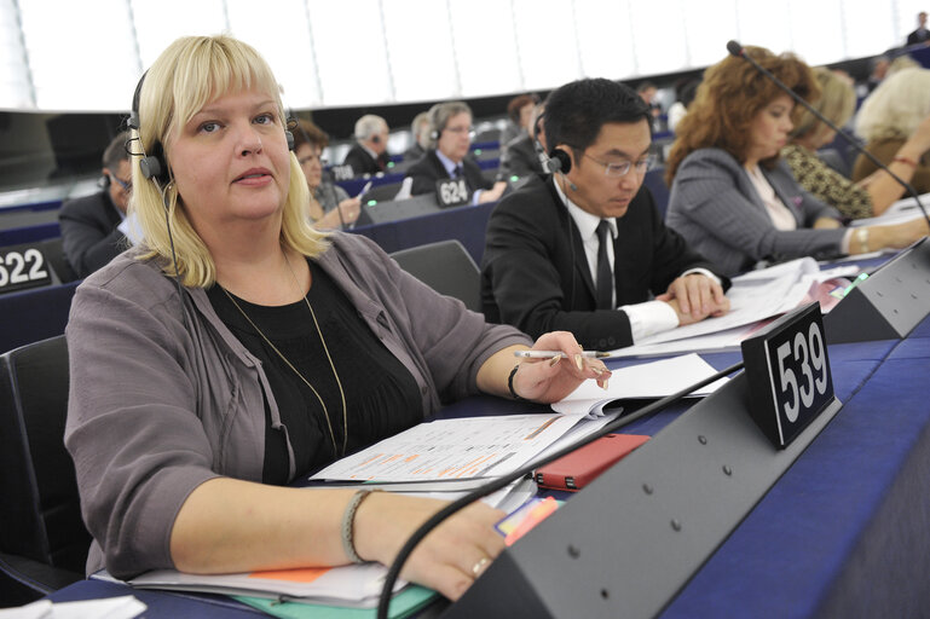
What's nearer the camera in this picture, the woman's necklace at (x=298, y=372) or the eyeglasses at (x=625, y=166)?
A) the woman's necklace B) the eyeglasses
A
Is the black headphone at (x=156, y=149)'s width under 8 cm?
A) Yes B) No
B
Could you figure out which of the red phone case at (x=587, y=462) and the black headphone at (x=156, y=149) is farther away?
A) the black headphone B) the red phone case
A
